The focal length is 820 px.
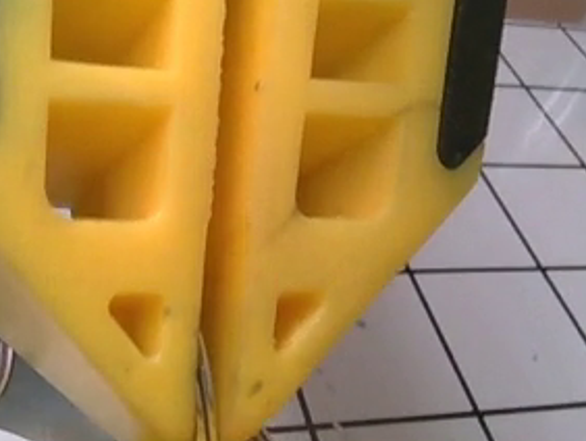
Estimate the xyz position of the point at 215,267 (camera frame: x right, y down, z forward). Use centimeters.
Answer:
(-0.7, 0.4, 7.7)

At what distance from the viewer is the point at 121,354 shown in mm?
70

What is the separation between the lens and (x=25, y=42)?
62 mm

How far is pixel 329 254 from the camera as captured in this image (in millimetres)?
78

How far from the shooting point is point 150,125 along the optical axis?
2.80 inches

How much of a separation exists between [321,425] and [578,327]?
20.2cm

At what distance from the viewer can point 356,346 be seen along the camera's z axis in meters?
0.47

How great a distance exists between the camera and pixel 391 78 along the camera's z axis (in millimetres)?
80

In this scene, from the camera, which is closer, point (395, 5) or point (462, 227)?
point (395, 5)

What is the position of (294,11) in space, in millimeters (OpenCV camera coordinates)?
(0, -18, 73)

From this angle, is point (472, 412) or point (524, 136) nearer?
point (472, 412)

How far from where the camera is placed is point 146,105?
68 mm

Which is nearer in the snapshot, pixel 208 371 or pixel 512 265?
pixel 208 371

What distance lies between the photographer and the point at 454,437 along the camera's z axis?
1.479 feet

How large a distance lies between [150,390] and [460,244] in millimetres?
504

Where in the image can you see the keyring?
[204, 404]

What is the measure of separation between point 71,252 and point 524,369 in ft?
1.53
